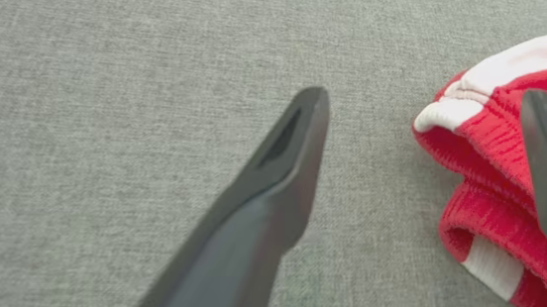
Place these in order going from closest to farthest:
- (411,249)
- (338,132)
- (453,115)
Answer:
1. (453,115)
2. (411,249)
3. (338,132)

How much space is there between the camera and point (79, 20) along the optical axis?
207 millimetres

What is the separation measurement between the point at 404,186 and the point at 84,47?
12.9 cm

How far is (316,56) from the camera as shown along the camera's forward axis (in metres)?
0.207

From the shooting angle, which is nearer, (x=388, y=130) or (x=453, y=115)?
(x=453, y=115)

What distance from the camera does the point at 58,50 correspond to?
0.199 m

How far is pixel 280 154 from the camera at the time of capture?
0.302ft

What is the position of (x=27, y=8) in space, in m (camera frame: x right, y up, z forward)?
(-0.092, 0.056, 0.208)

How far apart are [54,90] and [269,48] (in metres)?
0.076

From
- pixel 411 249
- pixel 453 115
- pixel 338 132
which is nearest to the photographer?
pixel 453 115

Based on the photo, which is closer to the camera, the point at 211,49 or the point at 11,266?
the point at 11,266

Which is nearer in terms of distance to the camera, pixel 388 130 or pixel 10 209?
pixel 10 209

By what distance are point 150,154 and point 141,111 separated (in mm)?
18

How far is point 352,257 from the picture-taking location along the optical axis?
0.163 m

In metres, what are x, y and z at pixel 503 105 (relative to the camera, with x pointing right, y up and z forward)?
(0.069, 0.013, 0.135)

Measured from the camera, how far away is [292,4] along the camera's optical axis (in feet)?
0.741

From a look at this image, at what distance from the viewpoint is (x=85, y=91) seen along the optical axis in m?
0.190

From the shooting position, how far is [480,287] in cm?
15.9

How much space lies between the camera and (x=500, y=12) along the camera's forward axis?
0.793 ft

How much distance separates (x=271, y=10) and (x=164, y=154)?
8.4 centimetres

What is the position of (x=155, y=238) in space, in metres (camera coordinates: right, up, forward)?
(-0.033, -0.024, 0.164)

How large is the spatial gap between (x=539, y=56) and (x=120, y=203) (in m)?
0.151

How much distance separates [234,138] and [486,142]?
0.294ft
